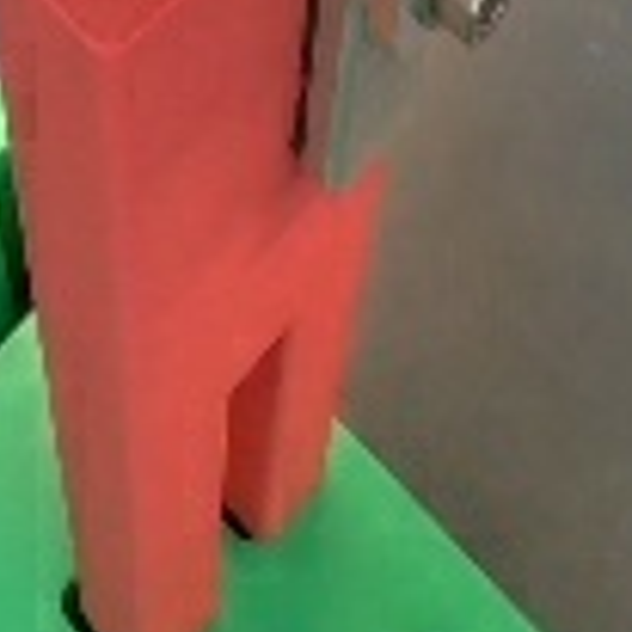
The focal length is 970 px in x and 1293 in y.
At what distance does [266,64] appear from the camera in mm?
124

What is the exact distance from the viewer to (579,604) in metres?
0.293

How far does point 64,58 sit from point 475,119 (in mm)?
273

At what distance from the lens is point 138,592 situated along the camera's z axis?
0.181m

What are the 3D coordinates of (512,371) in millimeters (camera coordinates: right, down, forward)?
(63, 13, 321)

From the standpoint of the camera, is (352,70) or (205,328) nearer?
(352,70)

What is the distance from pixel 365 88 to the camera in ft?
0.433

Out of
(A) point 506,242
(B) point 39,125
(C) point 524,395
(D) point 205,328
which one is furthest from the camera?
(A) point 506,242

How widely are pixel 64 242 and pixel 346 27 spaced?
43 millimetres

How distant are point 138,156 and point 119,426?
4.4 cm

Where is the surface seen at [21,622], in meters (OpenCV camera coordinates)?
(-0.069, 0.054, 0.221)

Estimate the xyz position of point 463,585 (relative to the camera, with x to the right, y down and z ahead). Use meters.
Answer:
(0.035, 0.048, 0.238)

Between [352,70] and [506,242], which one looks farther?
[506,242]

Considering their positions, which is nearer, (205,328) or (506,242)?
(205,328)

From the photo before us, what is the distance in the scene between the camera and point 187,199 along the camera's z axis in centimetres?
12.5

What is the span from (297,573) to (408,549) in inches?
1.09

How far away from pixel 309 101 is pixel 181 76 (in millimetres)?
26

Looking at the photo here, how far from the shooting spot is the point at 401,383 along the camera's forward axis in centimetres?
31.5

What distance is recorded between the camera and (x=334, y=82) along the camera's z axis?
0.126m

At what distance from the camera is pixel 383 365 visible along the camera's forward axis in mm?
317

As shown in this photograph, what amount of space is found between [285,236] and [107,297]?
3.6 cm

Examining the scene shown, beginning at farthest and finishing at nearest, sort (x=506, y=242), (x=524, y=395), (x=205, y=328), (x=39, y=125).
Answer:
(x=506, y=242), (x=524, y=395), (x=205, y=328), (x=39, y=125)

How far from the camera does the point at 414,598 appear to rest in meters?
0.236
